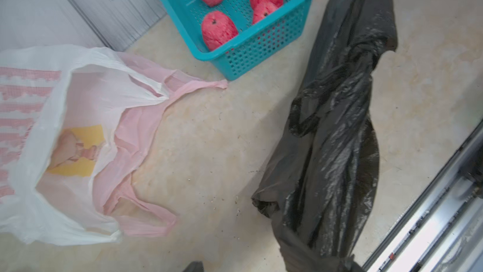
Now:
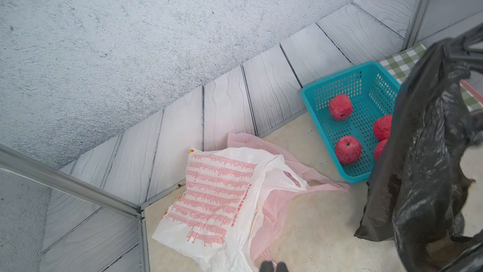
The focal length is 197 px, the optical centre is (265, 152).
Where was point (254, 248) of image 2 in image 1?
[101, 190]
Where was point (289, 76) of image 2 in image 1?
out of view
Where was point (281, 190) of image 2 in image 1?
[138, 108]
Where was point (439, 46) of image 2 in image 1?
moved
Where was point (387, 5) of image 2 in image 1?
out of view
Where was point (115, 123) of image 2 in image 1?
out of view
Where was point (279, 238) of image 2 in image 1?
[149, 171]
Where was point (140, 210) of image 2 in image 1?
out of view
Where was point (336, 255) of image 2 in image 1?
[219, 167]
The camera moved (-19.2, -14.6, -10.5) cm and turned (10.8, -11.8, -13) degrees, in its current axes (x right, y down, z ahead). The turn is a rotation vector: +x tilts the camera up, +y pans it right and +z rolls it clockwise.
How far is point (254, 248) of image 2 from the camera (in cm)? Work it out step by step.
In image 1: (101, 190)
Lens distortion: small, but non-square pixels can throw off triangulation
Estimated depth ≈ 47.5 cm
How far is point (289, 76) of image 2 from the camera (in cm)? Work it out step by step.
In image 1: out of view, so can't triangulate
Estimated depth ≈ 62.8 cm
